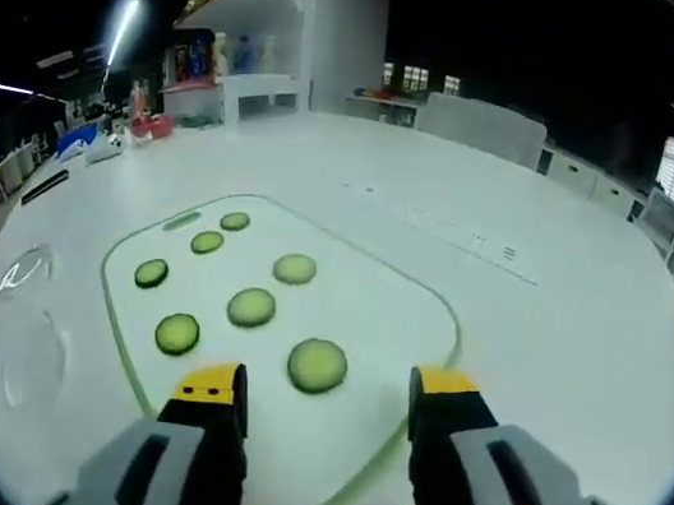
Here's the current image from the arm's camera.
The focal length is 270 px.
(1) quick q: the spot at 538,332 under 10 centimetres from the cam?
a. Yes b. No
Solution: b
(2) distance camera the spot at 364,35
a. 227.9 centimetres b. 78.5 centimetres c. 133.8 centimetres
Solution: a
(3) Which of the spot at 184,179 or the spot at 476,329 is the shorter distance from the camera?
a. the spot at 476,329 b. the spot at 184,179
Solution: a
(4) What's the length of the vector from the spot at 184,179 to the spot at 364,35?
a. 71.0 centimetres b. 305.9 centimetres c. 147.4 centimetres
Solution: b
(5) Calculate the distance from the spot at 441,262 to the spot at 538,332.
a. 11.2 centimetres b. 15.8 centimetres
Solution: a
